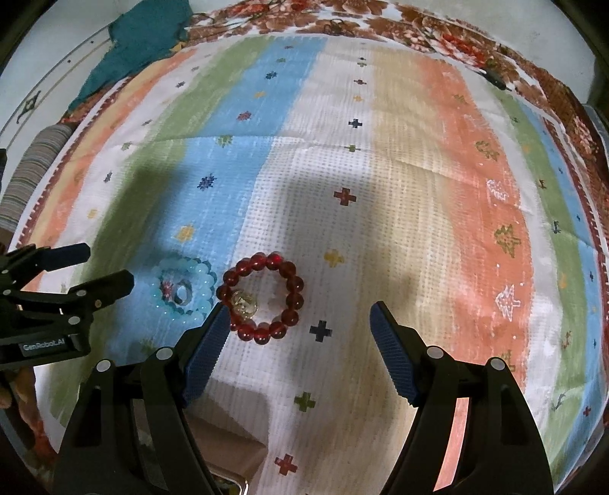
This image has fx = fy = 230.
- shallower of pixel (343, 136) and pixel (162, 73): Pixel (343, 136).
- distance pixel (272, 304) to pixel (126, 329): 150 millimetres.
- nearer of pixel (407, 175) and pixel (272, 304): Pixel (272, 304).
- pixel (385, 215) z distance from camera: 195 millimetres.
- depth reading for pixel (228, 230): 201 millimetres.
- lens-to-pixel (126, 329) distance: 168 millimetres.
